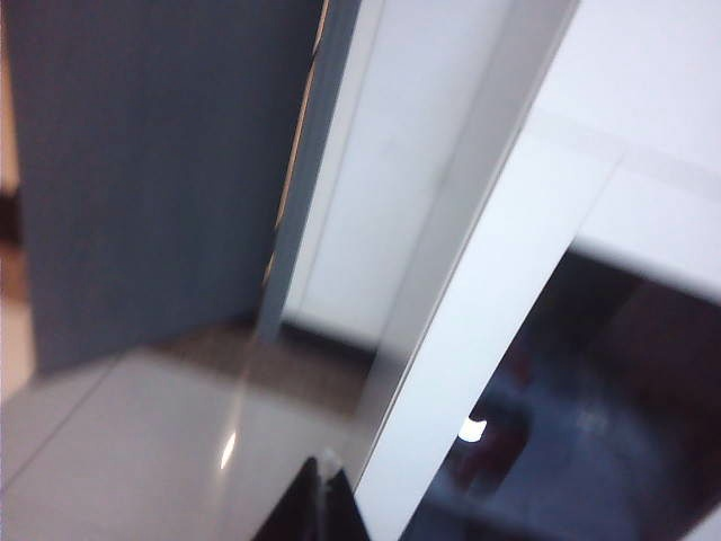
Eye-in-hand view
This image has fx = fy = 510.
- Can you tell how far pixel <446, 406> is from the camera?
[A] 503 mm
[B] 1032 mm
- [A] 503 mm
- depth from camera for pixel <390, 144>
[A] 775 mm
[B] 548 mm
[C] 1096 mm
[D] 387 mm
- [C] 1096 mm
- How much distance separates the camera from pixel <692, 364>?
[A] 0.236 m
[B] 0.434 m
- [B] 0.434 m
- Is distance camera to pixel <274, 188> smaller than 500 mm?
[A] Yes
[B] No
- [B] No
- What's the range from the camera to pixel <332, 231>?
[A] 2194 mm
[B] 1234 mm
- [B] 1234 mm
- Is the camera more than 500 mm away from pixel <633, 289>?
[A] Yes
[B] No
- [B] No
